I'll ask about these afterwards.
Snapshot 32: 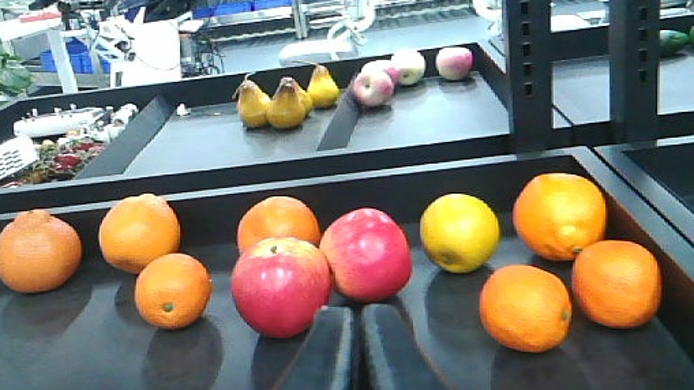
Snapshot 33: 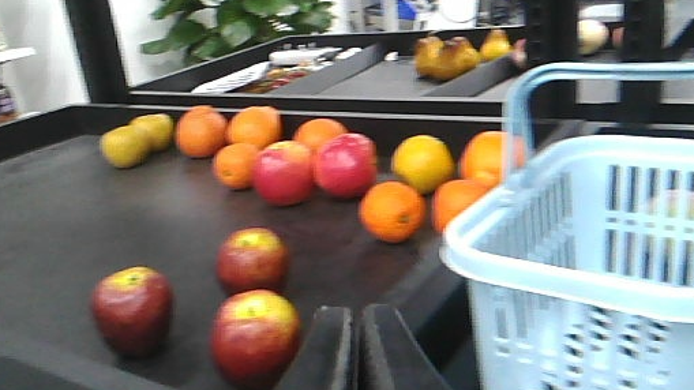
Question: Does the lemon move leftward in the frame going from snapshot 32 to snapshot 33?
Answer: Yes.

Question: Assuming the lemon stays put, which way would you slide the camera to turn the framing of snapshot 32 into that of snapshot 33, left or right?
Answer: Right.

